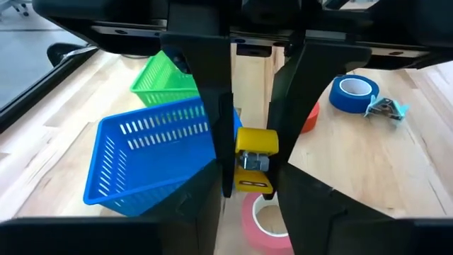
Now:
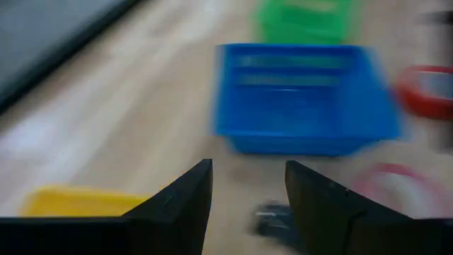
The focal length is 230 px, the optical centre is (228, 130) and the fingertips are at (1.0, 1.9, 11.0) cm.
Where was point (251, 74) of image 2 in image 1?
[137, 138]
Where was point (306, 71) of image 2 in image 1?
[182, 123]
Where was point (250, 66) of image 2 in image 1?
[131, 132]
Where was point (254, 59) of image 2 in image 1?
[132, 126]
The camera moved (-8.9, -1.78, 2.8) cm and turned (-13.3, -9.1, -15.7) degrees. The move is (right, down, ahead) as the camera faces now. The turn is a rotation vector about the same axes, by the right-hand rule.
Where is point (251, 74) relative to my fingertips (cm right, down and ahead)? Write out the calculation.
In image 1: (137, 138)
Lens distortion: small
Without the rotation = (137, 138) rotated by (13.3, 9.1, 15.7) degrees = (183, 66)
Shift in x = 183 - 251 = -68 px
Pixels from centre = 183 - 228 = -45 px
Depth = (focal length * move right - pixels from centre * move ahead) / shift = (230 * (-8.9) - (-45) * 2.8) / (-68) = (-2047 - (-126)) / (-68) = -1921 / (-68) = 28.2 cm
Right of the camera = (x - centre x) * depth / focal length = (251 - 228) * 28.2 / 230 = 2.8 cm
Down from the camera = (y - centre y) * depth / focal length = (74 - 130) * 28.2 / 230 = -6.9 cm
From the fingertips = (right, down, depth) - fingertips = (2.8, -6.9, 28.2) - (1.0, 1.9, 11.0) = (1.8, -8.8, 17.2) cm
Would the fingertips close on that exact spot? no
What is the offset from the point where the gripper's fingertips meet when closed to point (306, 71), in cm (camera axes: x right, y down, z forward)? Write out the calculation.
In image 1: (182, 123)
Lens distortion: small
Without the rotation = (182, 123) rotated by (13.3, 9.1, 15.7) degrees = (229, 62)
Shift in x = 229 - 306 = -77 px
Pixels from centre = 229 - 228 = 1 px
Depth = (focal length * move right - pixels from centre * move ahead) / shift = (230 * (-8.9) - 1 * 2.8) / (-77) = (-2047 - 2.8) / (-77) = -2049.8 / (-77) = 26.6 cm
Right of the camera = (x - centre x) * depth / focal length = (306 - 228) * 26.6 / 230 = 9.0 cm
Down from the camera = (y - centre y) * depth / focal length = (71 - 130) * 26.6 / 230 = -6.8 cm
From the fingertips = (right, down, depth) - fingertips = (9.0, -6.8, 26.6) - (1.0, 1.9, 11.0) = (8.0, -8.7, 15.6) cm
Would the fingertips close on that exact spot? no
